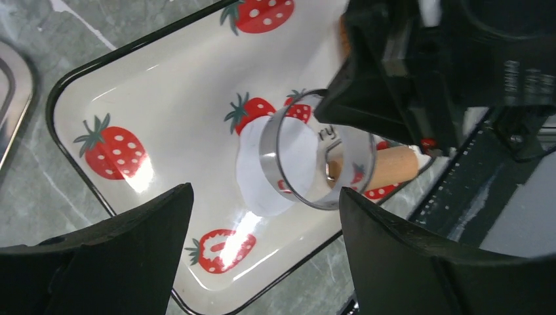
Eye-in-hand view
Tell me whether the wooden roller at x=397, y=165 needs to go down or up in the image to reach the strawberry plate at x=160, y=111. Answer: up
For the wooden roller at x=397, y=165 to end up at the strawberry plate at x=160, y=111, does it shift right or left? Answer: left
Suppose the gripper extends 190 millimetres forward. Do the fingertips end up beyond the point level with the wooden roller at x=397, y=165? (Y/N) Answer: Y
